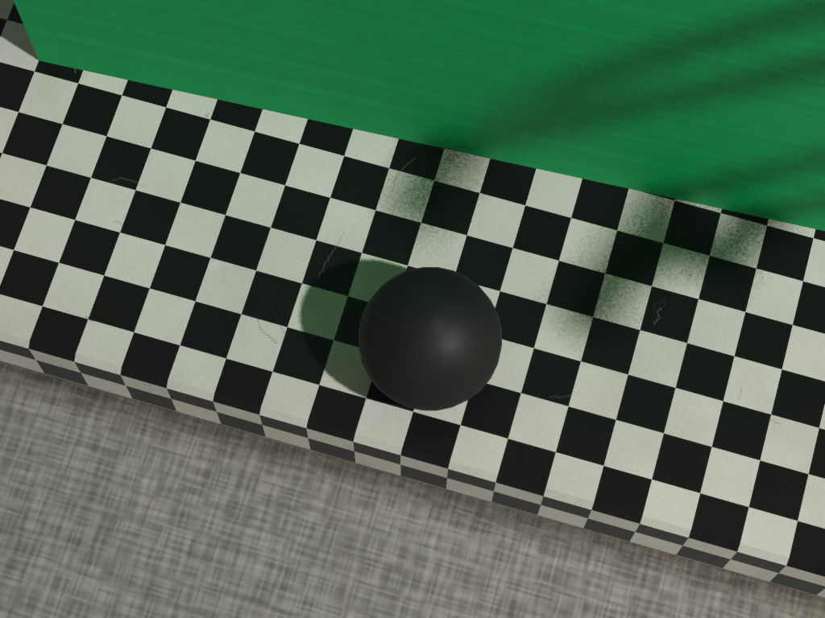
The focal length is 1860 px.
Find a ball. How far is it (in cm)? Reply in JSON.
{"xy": [429, 339], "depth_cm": 50.1}
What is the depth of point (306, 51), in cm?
52.0
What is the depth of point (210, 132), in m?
0.56
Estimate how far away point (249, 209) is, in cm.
55.5
